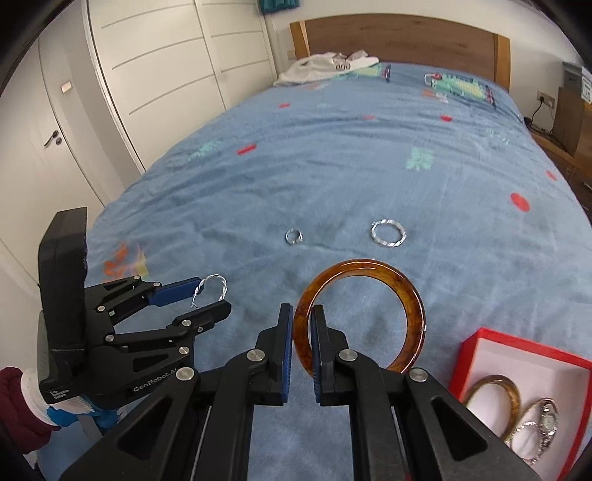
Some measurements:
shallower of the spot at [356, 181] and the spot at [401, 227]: The spot at [401, 227].
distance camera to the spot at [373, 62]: 909 millimetres.
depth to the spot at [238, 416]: 48 millimetres.
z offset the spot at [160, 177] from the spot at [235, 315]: 307 millimetres.
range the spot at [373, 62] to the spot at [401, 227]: 1275 millimetres.
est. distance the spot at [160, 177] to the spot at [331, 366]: 659 millimetres.
